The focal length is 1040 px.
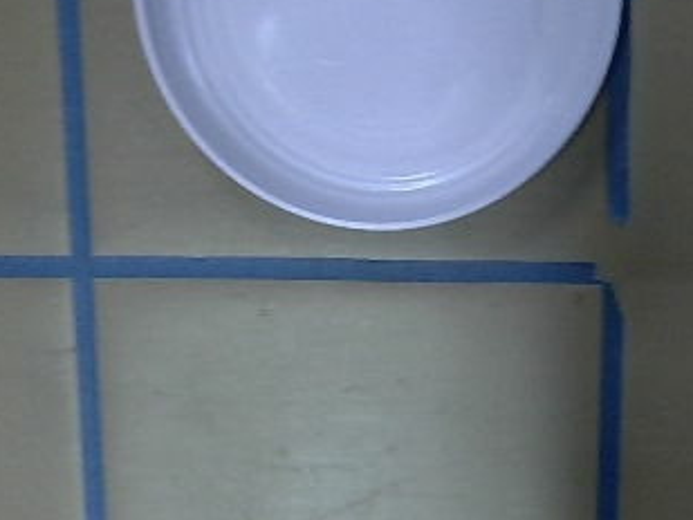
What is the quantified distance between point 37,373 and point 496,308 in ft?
0.703

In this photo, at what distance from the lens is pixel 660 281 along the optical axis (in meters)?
0.455

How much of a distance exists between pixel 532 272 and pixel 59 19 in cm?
23.6

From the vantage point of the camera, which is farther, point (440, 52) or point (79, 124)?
point (79, 124)

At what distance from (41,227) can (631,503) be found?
298 millimetres

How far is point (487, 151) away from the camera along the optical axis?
45.3cm

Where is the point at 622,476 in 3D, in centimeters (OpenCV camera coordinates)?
(12.7, 10.0, 46.5)

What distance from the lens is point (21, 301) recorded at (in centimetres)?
50.0

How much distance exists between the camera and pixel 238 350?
0.487 metres

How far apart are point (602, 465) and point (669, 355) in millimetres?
60

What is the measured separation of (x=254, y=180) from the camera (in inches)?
17.98

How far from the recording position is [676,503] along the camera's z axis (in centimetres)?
46.2

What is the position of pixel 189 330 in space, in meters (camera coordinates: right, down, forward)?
(-0.071, 0.033, 0.490)

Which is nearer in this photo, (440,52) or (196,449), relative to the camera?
(440,52)

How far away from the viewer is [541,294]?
0.464 meters

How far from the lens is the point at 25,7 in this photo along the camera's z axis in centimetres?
48.8

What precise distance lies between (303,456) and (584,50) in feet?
0.730

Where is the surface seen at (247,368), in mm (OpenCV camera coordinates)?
(-45, 50, 487)

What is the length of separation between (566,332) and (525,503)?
8.3 cm

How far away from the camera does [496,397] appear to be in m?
0.471

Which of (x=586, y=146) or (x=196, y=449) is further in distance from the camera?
(x=196, y=449)
